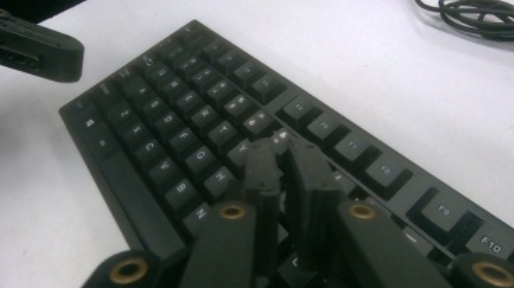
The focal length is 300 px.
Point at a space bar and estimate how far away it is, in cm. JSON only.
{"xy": [153, 228], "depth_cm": 14.9}
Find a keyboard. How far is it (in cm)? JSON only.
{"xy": [163, 124], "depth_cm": 18.5}
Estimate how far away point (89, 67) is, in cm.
27.1
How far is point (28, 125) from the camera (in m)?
0.239
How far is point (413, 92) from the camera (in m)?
0.191
